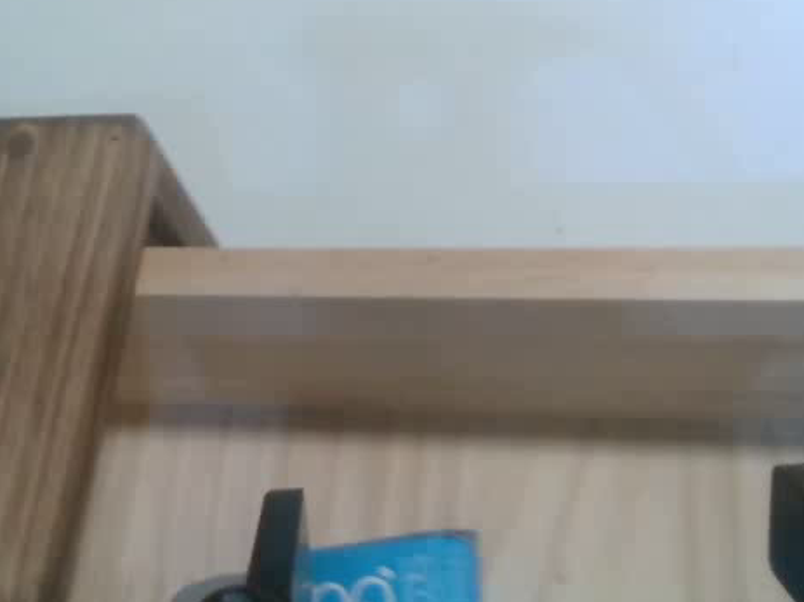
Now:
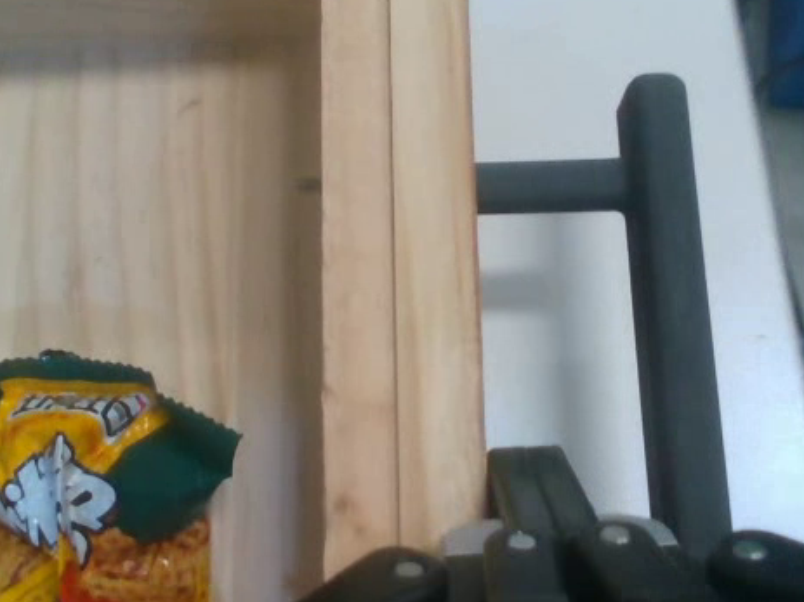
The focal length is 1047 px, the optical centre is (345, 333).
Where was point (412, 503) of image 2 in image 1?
out of view
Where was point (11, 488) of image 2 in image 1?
out of view
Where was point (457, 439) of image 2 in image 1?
out of view
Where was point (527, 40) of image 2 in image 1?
out of view
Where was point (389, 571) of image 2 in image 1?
out of view
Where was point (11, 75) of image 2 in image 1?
[659, 444]
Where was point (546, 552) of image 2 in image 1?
out of view
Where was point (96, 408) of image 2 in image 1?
out of view
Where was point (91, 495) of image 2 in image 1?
out of view
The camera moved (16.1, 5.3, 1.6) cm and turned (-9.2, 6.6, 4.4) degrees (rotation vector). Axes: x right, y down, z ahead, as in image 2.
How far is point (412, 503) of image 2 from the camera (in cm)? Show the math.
In image 1: out of view, so can't triangulate
Depth by eye ≈ 16.8 cm
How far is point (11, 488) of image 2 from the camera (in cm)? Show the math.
In image 1: out of view, so can't triangulate
Depth by eye ≈ 25.0 cm
